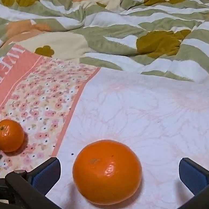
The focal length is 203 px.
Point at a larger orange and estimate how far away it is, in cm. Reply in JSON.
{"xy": [106, 171], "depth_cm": 15.2}
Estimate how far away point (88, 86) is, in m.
0.27
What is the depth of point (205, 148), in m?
0.20
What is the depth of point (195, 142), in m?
0.21
